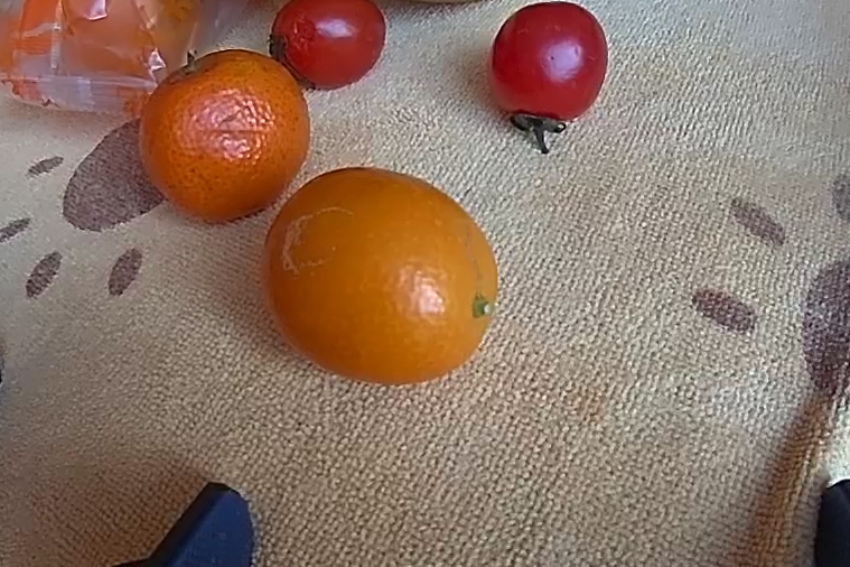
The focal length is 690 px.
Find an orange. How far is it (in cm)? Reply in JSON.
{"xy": [380, 273], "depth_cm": 10.3}
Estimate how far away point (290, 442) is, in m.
0.12
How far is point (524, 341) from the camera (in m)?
0.13
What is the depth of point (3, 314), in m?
0.13
